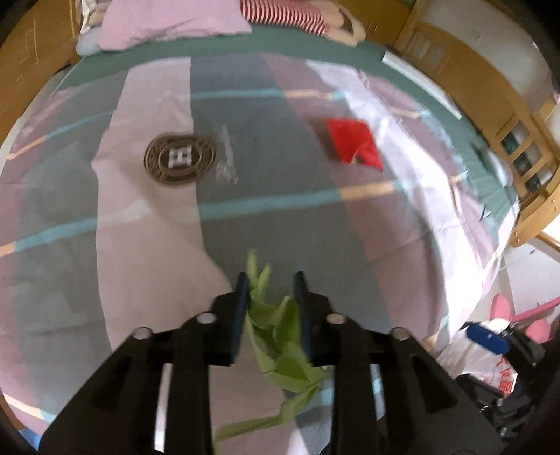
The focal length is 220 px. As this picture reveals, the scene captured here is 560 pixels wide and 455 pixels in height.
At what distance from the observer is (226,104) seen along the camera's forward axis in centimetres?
27.3

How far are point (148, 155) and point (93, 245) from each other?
0.377 ft

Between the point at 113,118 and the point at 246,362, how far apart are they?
348 millimetres

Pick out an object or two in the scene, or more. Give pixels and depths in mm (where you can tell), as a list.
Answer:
- red wrapper [353, 144]: 244 mm
- striped quilt [266, 227]: 201 mm
- crumpled green paper [280, 335]: 104 mm
- white bag [483, 364]
- round brown logo [179, 161]: 213 mm

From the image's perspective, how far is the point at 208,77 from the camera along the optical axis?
1.002ft

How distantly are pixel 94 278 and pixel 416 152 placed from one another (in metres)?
0.501

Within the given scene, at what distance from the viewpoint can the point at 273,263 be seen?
0.612 ft

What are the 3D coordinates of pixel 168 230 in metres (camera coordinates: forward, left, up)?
(0.178, 0.092, -0.005)

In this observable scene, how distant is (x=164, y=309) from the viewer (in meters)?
0.149

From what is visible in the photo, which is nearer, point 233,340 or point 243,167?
point 233,340

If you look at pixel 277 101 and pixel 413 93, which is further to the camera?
pixel 413 93

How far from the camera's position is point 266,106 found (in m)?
0.288

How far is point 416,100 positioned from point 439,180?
44.7cm

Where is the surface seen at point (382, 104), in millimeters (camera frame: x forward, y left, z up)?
(393, -258, 278)

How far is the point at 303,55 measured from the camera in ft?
1.460

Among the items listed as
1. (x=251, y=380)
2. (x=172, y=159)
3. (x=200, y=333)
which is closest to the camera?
(x=200, y=333)

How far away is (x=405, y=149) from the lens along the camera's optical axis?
316 mm

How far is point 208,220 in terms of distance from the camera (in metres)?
0.192
